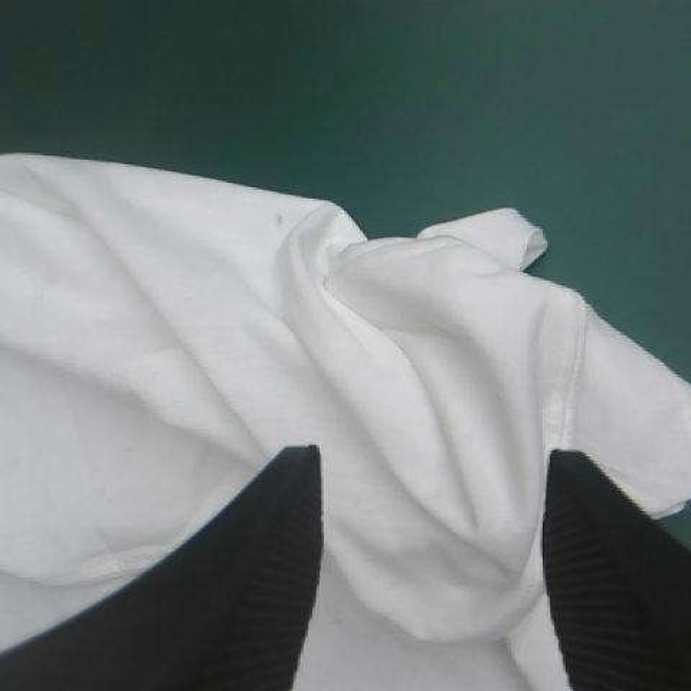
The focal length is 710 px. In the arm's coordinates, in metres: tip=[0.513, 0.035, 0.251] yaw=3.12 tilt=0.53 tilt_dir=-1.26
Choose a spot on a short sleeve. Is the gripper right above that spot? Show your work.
Short sleeve: pixel (667, 445)
Spot straight below the gripper: (491, 455)
Error right in the image ≈ 0.060 m
Error up in the image ≈ 0.003 m
Image right, in the arm's axes = (cos(yaw), sin(yaw)) = (cos(3.12), sin(3.12)) = (-1.000, 0.022)
Image up, in the arm's axes = (-sin(yaw), cos(yaw)) = (-0.022, -1.000)
Move = error right × image right + error up × image up = 0.060 × (-1.000, 0.022) + 0.003 × (-0.022, -1.000) = (-0.060, -0.002) m
Goal = tip + move = (0.513, 0.035) + (-0.060, -0.002) = (0.453, 0.033) m
Length of the move = √((-0.060)² + (-0.002)²) = 0.060 m
Lined up (within 0.02 m)? 0.060 ≥ 0.02, so no
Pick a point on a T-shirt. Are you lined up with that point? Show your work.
T-shirt: pixel (172, 327)
Spot straight below the gripper: (491, 455)
Error right in the image ≈ -0.125 m
Error up in the image ≈ 0.044 m
Image right, in the arm's axes = (cos(yaw), sin(yaw)) = (cos(3.12), sin(3.12)) = (-1.000, 0.022)
Image up, in the arm's axes = (-sin(yaw), cos(yaw)) = (-0.022, -1.000)
Move = error right × image right + error up × image up = -0.125 × (-1.000, 0.022) + 0.044 × (-0.022, -1.000) = (0.124, -0.047) m
Goal = tip + move = (0.513, 0.035) + (0.124, -0.047) = (0.637, -0.012) m
Length of the move = √(0.124² + (-0.047)²) = 0.133 m
Lined up (within 0.02 m)? 0.133 ≥ 0.02, so no
